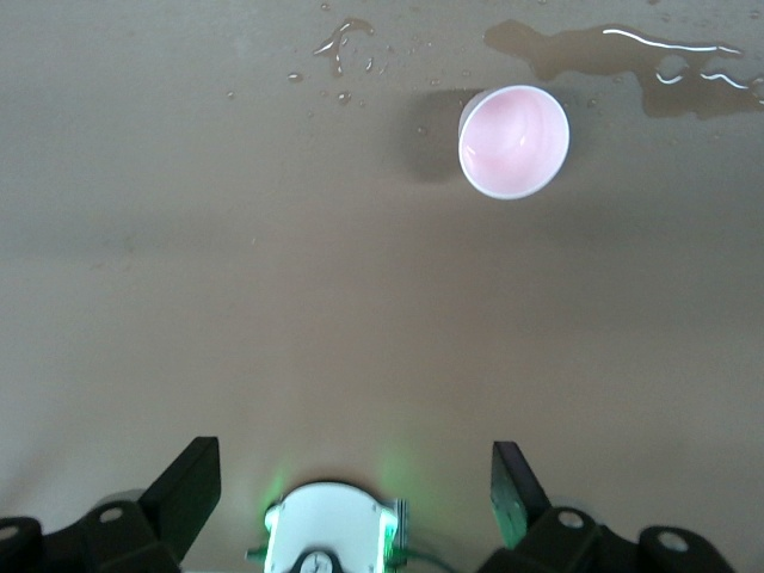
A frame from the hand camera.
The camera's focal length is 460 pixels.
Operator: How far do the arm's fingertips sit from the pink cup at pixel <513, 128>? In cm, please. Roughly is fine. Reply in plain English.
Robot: Measured from the fingertips, the pink cup at pixel <513, 128> is 32 cm away.
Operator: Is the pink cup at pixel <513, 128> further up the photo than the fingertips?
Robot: Yes.
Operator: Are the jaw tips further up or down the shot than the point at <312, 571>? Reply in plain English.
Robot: The jaw tips are further up in the shot.
